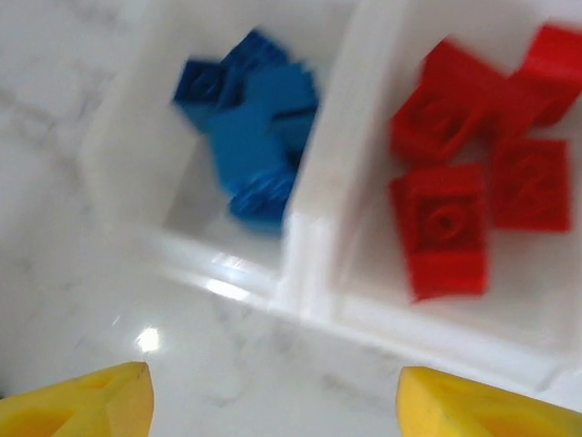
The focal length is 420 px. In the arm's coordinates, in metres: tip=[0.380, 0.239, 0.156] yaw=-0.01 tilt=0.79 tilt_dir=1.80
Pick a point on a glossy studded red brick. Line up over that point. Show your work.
Glossy studded red brick: at (530, 197)
Going straight down, the gripper lands at: (336, 378)
Offset right in the image ≈ 0.100 m
Offset up in the image ≈ 0.084 m
Image right, in the arm's axes = (cos(yaw), sin(yaw)) = (cos(-0.01), sin(-0.01)) = (1.000, -0.010)
Image up, in the arm's axes = (-sin(yaw), cos(yaw)) = (0.010, 1.000)
Move = offset right * image right + offset up * image up = 0.100 * (1.000, -0.010) + 0.084 * (0.010, 1.000) = (0.101, 0.083) m
Goal = tip + move = (0.380, 0.239) + (0.101, 0.083) = (0.481, 0.322) m
Distance to move = sqrt(0.101^2 + 0.083^2) = 0.131 m
Lined up before the move (within 0.02 m)? 0.131 >= 0.02, so no
